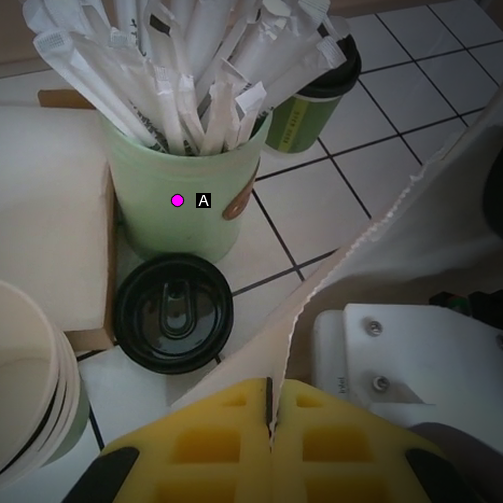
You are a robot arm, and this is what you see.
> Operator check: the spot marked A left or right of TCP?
left
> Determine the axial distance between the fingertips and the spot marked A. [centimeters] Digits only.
19.0
